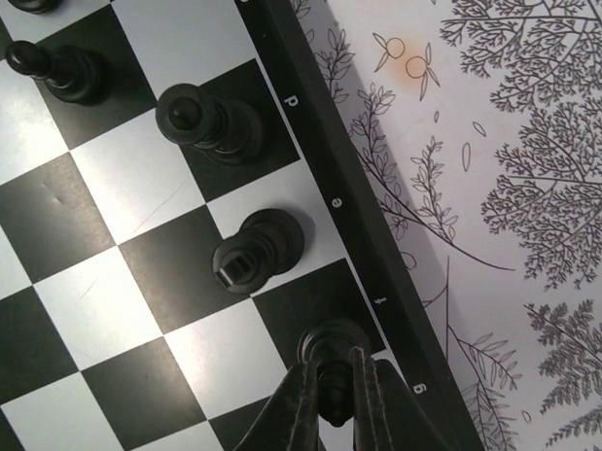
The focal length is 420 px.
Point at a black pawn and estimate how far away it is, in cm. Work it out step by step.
Pixel: (67, 68)
Opposite edges: (11, 68), (103, 77)
Apparent size = √((103 - 11)² + (77 - 68)²) = 92 px
Real size ≈ 2.3 cm
Depth = focal length · real size / apparent size = 420 · 2.3 / 92 = 10.5 cm
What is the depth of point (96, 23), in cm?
11.9
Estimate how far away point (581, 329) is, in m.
0.14
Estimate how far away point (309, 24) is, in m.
0.13
